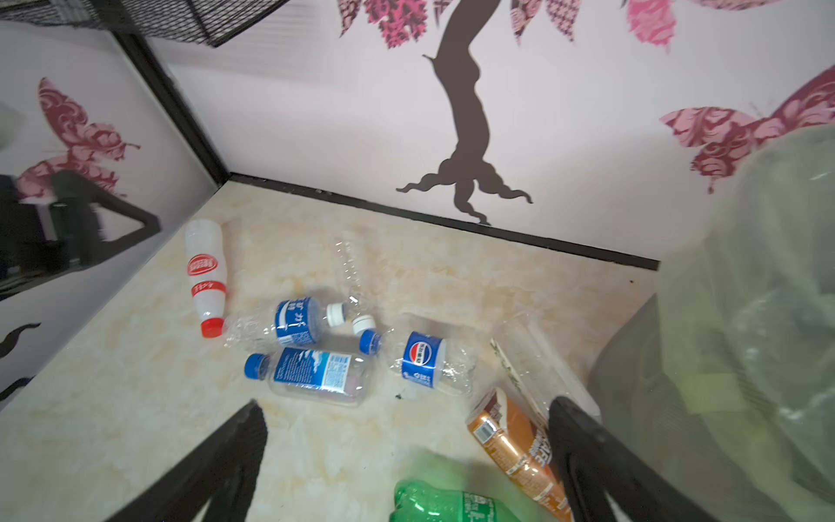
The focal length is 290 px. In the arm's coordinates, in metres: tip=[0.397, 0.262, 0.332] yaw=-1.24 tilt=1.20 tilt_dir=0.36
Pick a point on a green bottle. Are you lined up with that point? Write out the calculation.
Green bottle: at (424, 503)
Where the gripper would land, going straight down: (426, 489)
Offset right in the image ≈ -0.002 m
Offset up in the image ≈ -0.010 m
Image right, in the arm's axes = (cos(yaw), sin(yaw)) = (cos(-1.24), sin(-1.24)) = (0.325, -0.946)
Image up, in the arm's axes = (-sin(yaw), cos(yaw)) = (0.946, 0.325)
Move = offset right · image right + offset up · image up = -0.002 · (0.325, -0.946) + (-0.010) · (0.946, 0.325) = (-0.010, -0.001) m
Target = tip + move = (0.397, 0.262) + (-0.010, -0.001) = (0.387, 0.261) m
Distance to move = √((-0.010)² + (-0.001)²) = 0.010 m
Lined up (within 0.02 m)? 0.010 < 0.02, so yes
